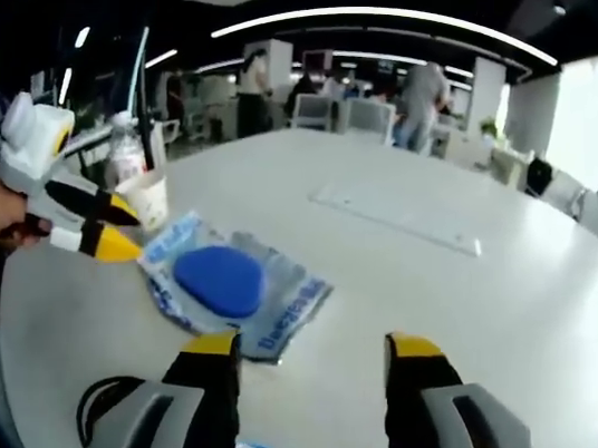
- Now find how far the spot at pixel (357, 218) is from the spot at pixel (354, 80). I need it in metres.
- 3.314 metres
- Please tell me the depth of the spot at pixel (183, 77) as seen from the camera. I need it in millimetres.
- 3944 millimetres
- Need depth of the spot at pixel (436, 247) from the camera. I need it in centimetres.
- 29.4 centimetres
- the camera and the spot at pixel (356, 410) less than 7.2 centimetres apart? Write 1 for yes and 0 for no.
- 0
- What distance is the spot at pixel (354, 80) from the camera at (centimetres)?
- 286.8 centimetres
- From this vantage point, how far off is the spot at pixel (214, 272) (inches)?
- 9.0 inches
